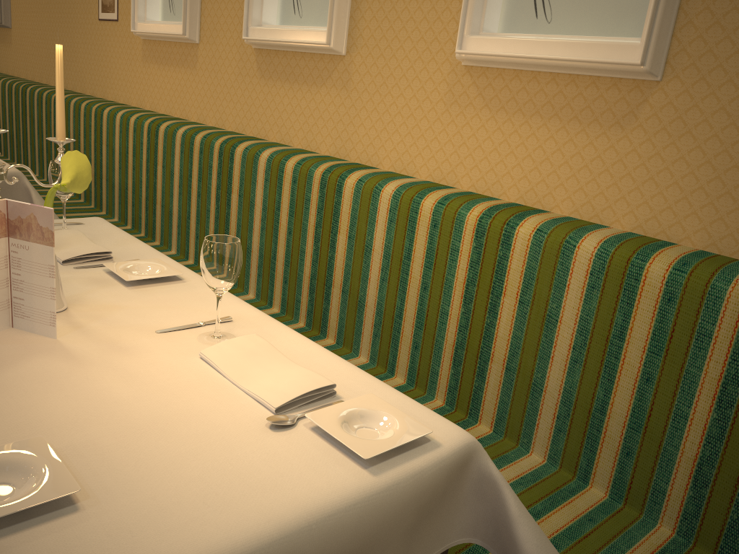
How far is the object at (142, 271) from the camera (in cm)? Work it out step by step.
Edges: (104, 264), (180, 273)
True span ≈ 20.9 cm
Span in the image = √((180 - 104)² + (273 - 264)²) = 77 px
Focal length ≈ 640 px
Depth = focal length × true span / span in the image = 640 × 20.9 / 77 = 173.7 cm
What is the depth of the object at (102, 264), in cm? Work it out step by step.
Edges: (74, 268), (138, 258)
True span ≈ 18.2 cm
Span in the image = √((138 - 74)² + (268 - 258)²) = 65 px
Depth = focal length × true span / span in the image = 640 × 18.2 / 65 = 179.2 cm
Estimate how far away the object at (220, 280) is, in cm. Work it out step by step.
Edges: (220, 234), (220, 338)
True span ≈ 22.5 cm
Span in the image = 338 - 234 = 104 px
Depth = focal length × true span / span in the image = 640 × 22.5 / 104 = 138.5 cm
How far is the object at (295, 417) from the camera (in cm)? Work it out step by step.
Edges: (266, 419), (343, 401)
True span ≈ 14.0 cm
Span in the image = √((343 - 266)² + (419 - 401)²) = 79 px
Depth = focal length × true span / span in the image = 640 × 14.0 / 79 = 113.4 cm
